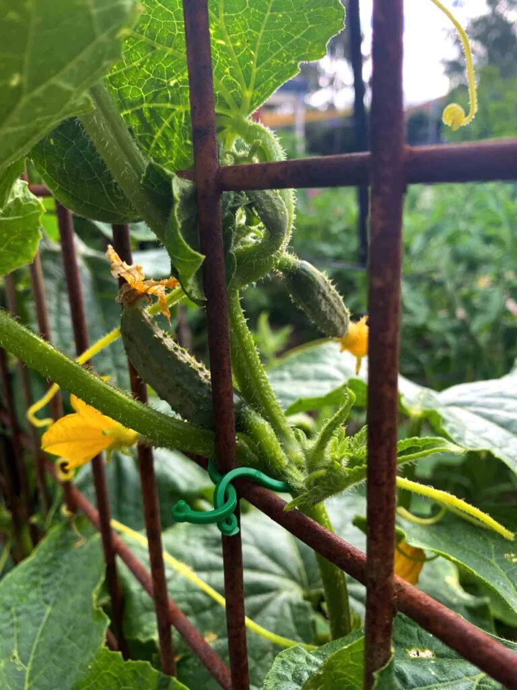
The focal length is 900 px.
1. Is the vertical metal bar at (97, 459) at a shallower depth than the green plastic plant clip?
no
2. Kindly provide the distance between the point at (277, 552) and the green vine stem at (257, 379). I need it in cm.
18.7 cm
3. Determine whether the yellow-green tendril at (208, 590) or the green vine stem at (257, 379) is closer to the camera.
the green vine stem
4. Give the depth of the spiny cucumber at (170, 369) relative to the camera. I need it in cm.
31.6 cm
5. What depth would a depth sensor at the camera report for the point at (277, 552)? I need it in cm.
48.1 cm
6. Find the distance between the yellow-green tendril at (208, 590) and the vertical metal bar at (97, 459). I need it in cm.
8.0 cm
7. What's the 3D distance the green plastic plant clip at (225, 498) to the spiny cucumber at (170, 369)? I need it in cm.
4.9 cm
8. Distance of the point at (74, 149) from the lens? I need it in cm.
32.2 cm
